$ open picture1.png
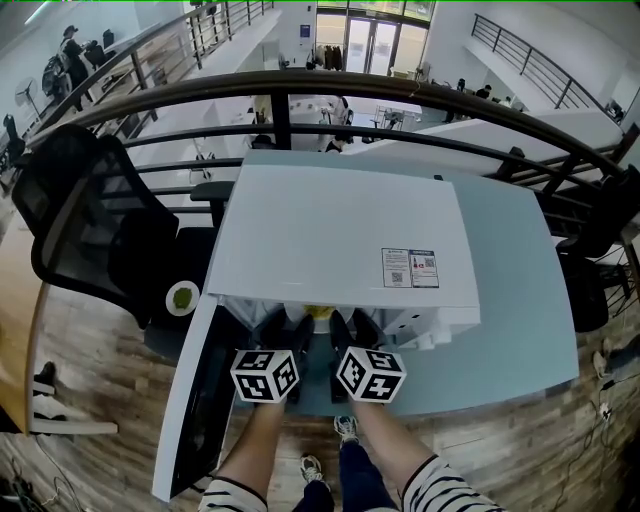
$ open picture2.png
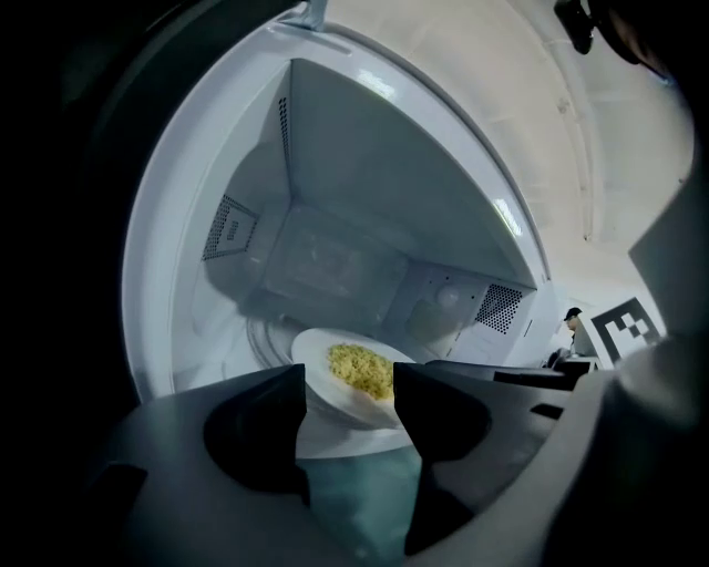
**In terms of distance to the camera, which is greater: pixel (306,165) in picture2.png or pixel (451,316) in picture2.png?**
Pixel (451,316) in picture2.png is further away.

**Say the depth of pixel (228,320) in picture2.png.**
14.3 centimetres from the camera.

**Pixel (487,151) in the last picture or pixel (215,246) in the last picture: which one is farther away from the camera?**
Looks like pixel (215,246) in the last picture.

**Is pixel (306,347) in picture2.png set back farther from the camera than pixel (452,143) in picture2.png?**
Yes.

